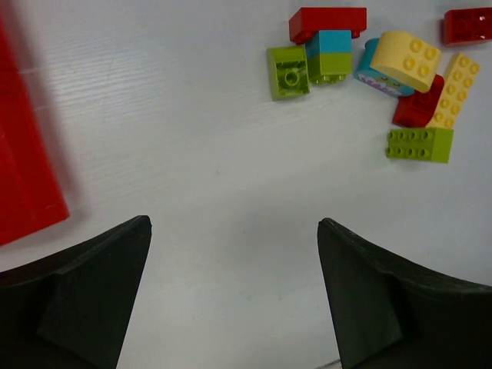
Q1. I need the width of the lime green lego at pixel column 419, row 144. Tell me briefly.
A1. 3.1 cm or so.

Q2. I need the width of the lime green brick at pixel column 328, row 68. Tell me briefly.
A2. 4.0 cm or so.

Q3. Could you tell me how long the lime green lego at pixel column 419, row 144 is in the real world? Tell me briefly.
A3. My estimate is 6.0 cm.

Q4. Let me know the depth of the lime green lego at pixel column 419, row 144. Tell me briefly.
A4. It's 29.3 cm away.

